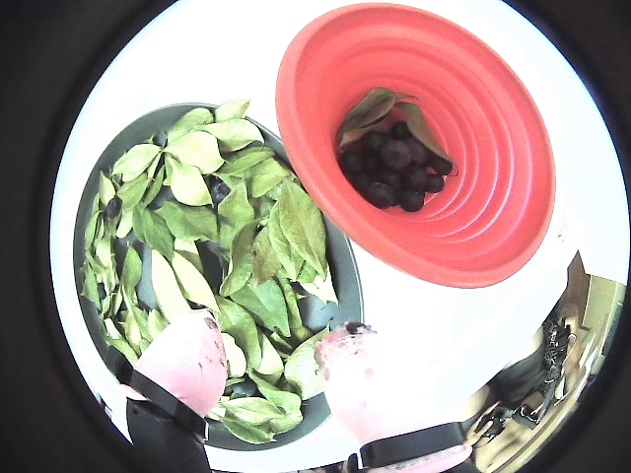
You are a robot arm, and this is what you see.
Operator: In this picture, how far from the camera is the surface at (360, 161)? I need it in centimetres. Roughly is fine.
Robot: Depth: 18 cm.
